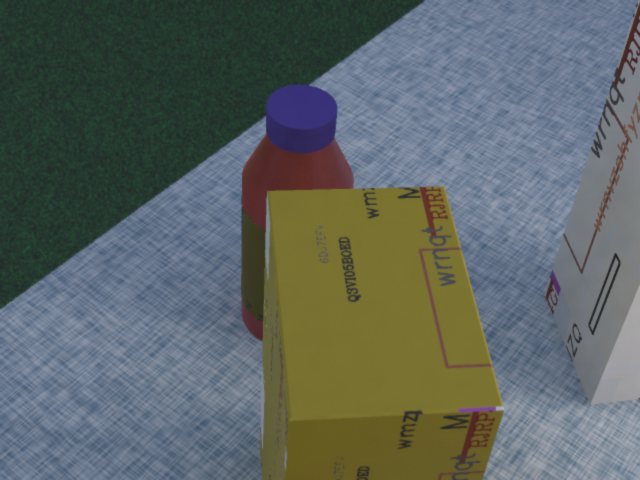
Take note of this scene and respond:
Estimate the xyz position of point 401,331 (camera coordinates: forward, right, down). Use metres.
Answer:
(0.321, 0.025, 0.028)

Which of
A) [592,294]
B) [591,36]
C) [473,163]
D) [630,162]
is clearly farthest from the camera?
[591,36]

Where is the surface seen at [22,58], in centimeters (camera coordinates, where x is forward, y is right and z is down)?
(210.4, -59.9, -36.5)

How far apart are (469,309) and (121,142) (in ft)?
5.505

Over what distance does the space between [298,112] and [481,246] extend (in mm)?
178

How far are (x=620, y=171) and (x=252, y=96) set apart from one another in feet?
5.415

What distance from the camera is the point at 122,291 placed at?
21.14 inches

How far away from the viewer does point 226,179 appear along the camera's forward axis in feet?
1.971

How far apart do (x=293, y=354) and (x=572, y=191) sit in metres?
0.342

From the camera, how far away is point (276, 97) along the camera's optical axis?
444mm

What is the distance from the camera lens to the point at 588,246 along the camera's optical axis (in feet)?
1.607

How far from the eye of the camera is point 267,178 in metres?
0.450

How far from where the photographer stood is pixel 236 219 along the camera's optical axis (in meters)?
0.578

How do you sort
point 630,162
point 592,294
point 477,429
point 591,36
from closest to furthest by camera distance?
1. point 477,429
2. point 630,162
3. point 592,294
4. point 591,36

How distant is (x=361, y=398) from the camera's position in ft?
0.994

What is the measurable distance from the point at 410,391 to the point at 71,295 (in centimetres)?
27.5

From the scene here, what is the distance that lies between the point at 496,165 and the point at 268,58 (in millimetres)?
1577

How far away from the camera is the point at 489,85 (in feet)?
2.223

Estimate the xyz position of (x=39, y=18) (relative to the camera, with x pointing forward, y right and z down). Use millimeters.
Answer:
(2204, -591, -467)

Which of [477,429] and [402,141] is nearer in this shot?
[477,429]

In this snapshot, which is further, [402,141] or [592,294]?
[402,141]

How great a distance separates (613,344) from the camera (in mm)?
471

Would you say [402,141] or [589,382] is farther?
[402,141]
